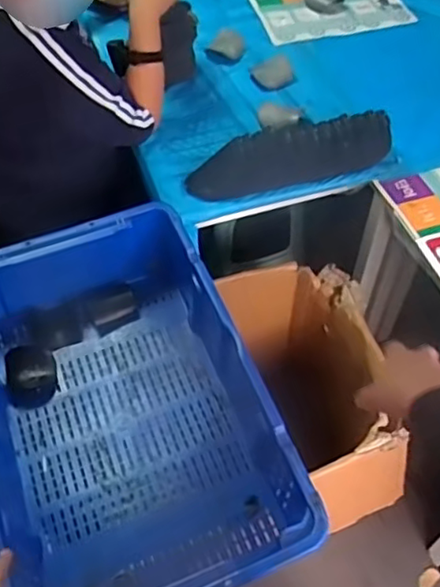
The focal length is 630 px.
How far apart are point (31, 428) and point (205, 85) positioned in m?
0.87

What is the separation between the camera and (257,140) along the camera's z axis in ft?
3.92

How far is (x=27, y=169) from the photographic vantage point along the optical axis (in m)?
1.37

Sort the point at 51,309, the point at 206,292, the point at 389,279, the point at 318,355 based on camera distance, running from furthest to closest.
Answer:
1. the point at 389,279
2. the point at 318,355
3. the point at 51,309
4. the point at 206,292

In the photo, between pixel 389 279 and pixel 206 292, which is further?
pixel 389 279

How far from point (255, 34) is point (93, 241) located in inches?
31.45

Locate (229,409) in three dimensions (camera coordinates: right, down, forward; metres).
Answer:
(0.017, 0.205, 1.129)

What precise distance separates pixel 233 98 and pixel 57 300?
615 mm

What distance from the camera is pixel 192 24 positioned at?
1.46 m

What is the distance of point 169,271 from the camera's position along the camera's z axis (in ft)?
4.02

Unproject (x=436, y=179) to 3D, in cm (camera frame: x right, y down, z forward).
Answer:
(44.2, -23.3, 129.2)

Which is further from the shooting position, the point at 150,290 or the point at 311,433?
the point at 311,433

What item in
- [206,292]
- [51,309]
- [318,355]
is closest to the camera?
[206,292]

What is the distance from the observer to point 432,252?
1.16 meters

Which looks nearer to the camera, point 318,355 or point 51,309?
point 51,309

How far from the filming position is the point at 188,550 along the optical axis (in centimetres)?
99.5

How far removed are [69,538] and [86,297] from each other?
1.451 feet

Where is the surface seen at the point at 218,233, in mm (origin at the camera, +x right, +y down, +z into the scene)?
(-4, -183, 1930)

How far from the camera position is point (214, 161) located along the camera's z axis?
120.9 centimetres

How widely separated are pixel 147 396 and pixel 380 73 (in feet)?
3.36

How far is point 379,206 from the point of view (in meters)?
1.31

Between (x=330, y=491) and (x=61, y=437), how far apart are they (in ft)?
1.58

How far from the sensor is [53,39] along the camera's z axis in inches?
45.33
